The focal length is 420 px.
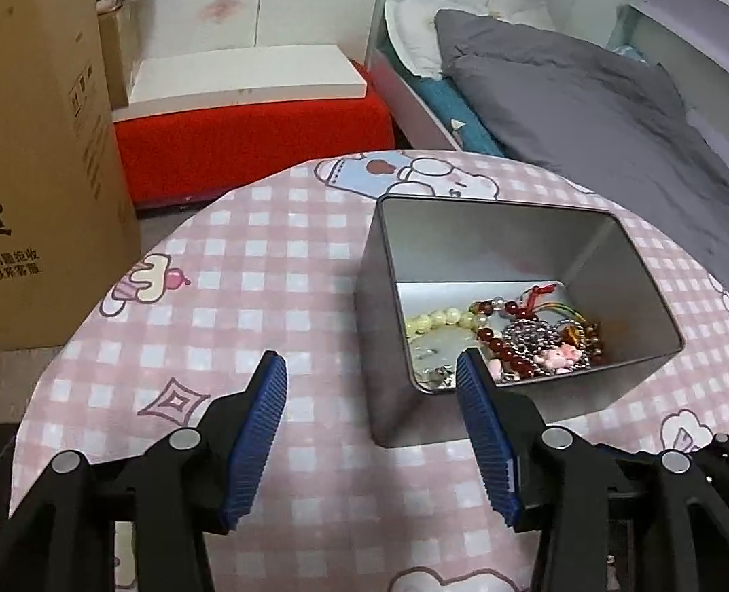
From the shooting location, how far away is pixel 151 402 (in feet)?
0.565

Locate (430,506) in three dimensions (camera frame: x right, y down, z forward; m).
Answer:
(0.028, 0.094, 0.168)

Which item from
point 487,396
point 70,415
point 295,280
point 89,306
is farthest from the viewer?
point 89,306

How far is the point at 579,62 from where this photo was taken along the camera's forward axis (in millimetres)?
1045

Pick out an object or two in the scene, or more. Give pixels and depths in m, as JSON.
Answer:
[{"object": "red bench", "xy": [245, 139], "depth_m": 0.986}, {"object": "grey bed", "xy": [607, 120], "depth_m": 0.910}, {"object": "grey metal tin", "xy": [511, 234], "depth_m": 0.213}, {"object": "table", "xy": [233, 310], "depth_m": 0.210}]

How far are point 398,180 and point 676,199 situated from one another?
83.9 cm

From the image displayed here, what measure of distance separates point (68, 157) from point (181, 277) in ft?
1.743

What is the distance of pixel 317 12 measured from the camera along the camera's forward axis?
1.079 m

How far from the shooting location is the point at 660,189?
76.3 cm

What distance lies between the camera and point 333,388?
19.6 centimetres

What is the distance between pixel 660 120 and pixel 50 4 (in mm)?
1559

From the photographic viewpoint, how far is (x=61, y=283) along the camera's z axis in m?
0.706

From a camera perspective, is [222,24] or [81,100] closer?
[81,100]

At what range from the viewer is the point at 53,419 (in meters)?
0.153

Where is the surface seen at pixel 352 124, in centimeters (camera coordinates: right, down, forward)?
(-3.4, -46.1, 106.8)

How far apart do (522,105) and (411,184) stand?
2.484 ft

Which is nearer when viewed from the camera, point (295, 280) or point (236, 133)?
point (295, 280)

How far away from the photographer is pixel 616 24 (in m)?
1.325
